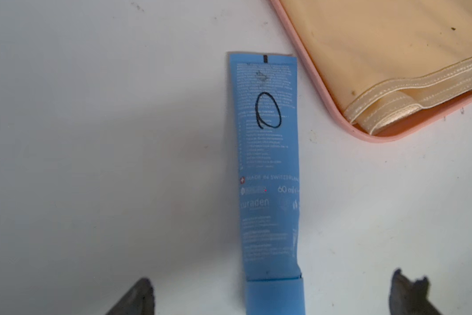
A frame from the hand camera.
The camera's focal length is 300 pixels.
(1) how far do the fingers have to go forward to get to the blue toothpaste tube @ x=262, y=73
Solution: About 12.1 centimeters.
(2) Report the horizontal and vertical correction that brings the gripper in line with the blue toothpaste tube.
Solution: Go 0.4 centimeters to the left and 2.8 centimeters up.
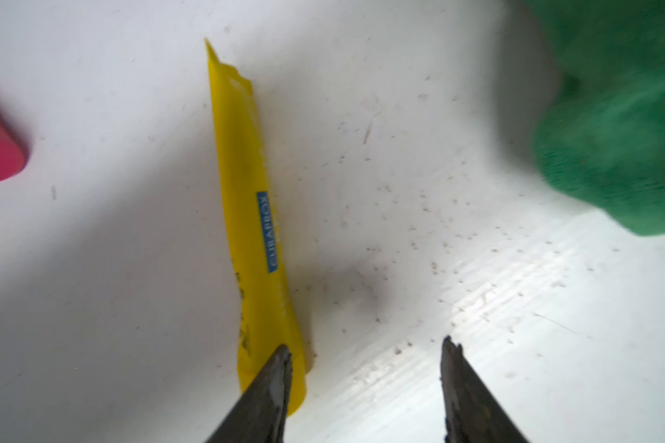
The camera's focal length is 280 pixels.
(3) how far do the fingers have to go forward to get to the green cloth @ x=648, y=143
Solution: About 1.5 centimeters.
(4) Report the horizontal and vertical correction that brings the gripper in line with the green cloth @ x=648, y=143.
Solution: Go 8.2 centimeters to the right and 6.5 centimeters up.
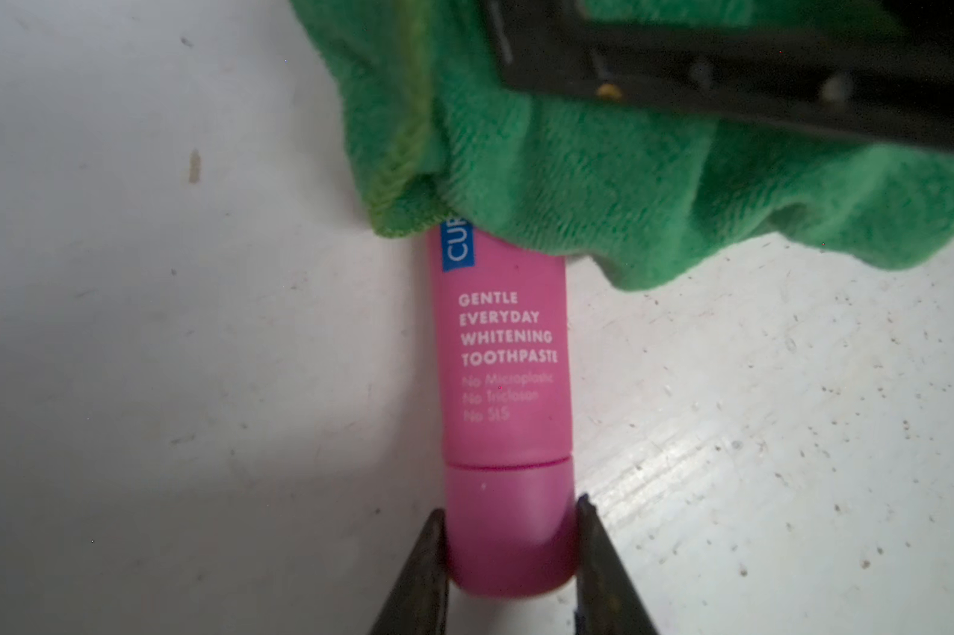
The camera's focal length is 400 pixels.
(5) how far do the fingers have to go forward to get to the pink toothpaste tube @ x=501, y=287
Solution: About 1.4 centimeters.
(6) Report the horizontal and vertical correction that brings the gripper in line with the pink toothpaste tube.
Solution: Go 0.1 centimeters to the left and 5.1 centimeters up.
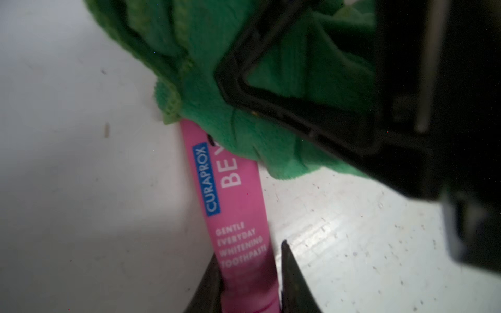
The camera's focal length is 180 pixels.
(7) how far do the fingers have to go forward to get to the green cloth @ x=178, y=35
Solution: About 1.1 centimeters.
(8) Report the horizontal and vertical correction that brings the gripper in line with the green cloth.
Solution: Go 2.5 centimeters to the left and 9.5 centimeters up.
